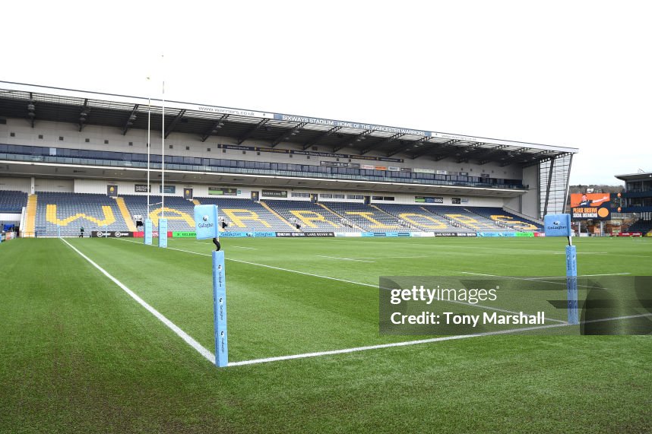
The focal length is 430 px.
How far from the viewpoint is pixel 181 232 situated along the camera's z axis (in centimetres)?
4844

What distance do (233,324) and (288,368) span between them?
7.16ft

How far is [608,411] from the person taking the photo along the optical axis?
3448mm

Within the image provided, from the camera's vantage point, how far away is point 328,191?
69.6 meters

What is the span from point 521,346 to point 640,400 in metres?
1.66

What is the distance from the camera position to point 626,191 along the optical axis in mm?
80623

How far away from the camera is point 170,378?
159 inches

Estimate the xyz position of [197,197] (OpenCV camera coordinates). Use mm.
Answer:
(-18208, -2808, 60752)

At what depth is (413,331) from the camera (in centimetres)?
607

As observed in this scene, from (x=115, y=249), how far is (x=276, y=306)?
19.3 m

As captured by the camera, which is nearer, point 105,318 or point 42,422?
point 42,422

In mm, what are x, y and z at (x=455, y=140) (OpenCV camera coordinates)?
(19039, -11221, 65285)

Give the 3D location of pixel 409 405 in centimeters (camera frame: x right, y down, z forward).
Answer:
(65, 149, 347)

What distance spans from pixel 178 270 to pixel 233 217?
42.1 m

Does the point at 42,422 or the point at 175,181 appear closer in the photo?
the point at 42,422

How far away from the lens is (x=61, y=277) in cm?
1154

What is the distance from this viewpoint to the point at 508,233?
221 feet

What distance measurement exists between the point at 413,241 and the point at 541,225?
4689 centimetres

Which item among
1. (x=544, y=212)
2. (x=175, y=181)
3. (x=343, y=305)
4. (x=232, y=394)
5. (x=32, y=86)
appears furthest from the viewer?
(x=544, y=212)

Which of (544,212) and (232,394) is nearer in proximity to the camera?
(232,394)

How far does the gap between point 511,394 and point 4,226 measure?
55.5 m

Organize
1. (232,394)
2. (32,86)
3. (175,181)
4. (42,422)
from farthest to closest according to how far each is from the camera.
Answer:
1. (175,181)
2. (32,86)
3. (232,394)
4. (42,422)

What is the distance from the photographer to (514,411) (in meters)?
3.40
